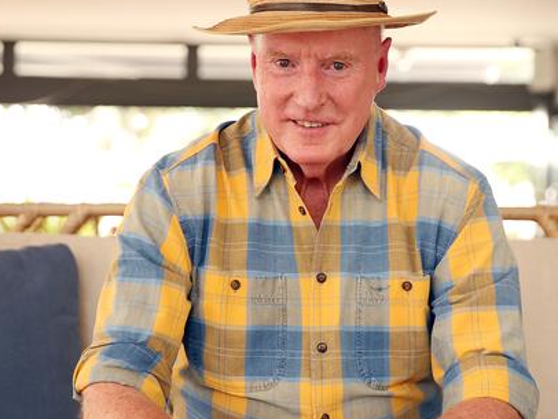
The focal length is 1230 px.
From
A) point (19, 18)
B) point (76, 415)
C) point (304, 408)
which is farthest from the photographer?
point (19, 18)

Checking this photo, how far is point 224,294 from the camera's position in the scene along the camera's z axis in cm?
182

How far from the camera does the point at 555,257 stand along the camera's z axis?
238 cm

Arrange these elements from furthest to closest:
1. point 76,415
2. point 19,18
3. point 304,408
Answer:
1. point 19,18
2. point 76,415
3. point 304,408

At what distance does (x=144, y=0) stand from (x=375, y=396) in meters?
9.22

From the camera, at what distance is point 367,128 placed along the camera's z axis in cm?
194

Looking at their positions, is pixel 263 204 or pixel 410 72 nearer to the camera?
pixel 263 204

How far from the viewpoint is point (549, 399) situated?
2.30 meters

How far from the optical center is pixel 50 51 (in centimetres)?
1242

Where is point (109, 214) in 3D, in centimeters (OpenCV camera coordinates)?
(-36, 1, 260)

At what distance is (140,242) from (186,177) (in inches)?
5.3

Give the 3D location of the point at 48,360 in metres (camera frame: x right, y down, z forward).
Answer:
(-0.41, 0.27, 2.18)

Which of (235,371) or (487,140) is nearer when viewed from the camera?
(235,371)

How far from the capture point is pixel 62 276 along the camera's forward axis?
228 centimetres

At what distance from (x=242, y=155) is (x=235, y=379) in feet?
1.16

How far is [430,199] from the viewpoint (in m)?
1.85

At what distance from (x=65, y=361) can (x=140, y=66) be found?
10.6 metres

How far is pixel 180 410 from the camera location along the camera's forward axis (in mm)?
1860

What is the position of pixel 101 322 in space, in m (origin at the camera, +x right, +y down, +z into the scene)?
(-0.25, 0.16, 1.74)

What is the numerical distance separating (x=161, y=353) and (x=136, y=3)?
936 cm

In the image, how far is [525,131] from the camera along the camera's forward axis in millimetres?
13254

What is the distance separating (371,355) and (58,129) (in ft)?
37.9

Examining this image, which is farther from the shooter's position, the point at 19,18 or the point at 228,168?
the point at 19,18
